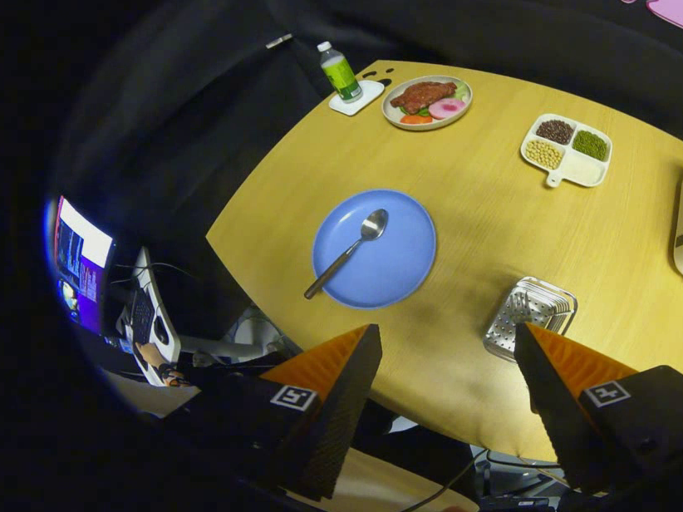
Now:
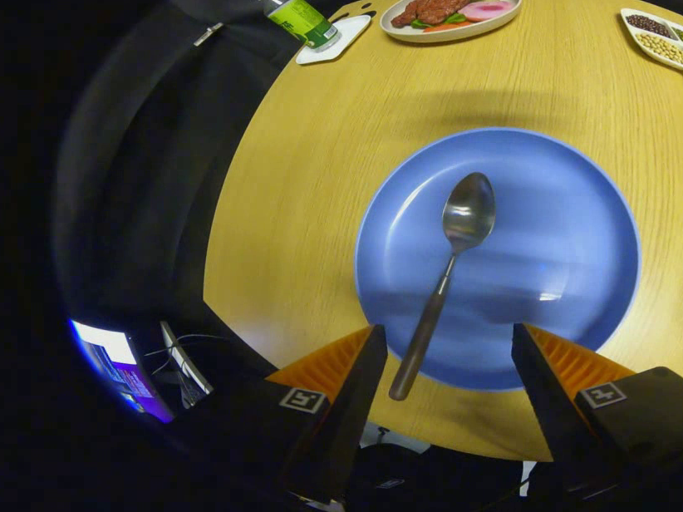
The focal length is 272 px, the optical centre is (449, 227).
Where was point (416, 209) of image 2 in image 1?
[350, 220]
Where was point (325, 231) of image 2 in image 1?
[306, 219]
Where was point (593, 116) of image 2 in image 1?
[456, 194]
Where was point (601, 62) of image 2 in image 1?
[488, 161]
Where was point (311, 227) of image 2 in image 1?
[299, 215]
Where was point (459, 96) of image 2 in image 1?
[397, 169]
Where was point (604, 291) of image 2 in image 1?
[413, 277]
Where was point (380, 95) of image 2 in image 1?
[362, 155]
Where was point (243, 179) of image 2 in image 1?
[268, 174]
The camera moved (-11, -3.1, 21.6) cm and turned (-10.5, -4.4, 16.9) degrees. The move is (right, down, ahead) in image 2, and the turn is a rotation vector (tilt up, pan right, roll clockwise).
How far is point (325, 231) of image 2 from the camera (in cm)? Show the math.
In image 1: (306, 219)
Lens distortion: too large to triangulate
Estimated depth ≈ 24.2 cm
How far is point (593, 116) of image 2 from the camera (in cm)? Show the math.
In image 1: (456, 194)
Lens distortion: too large to triangulate
Estimated depth ≈ 19.3 cm
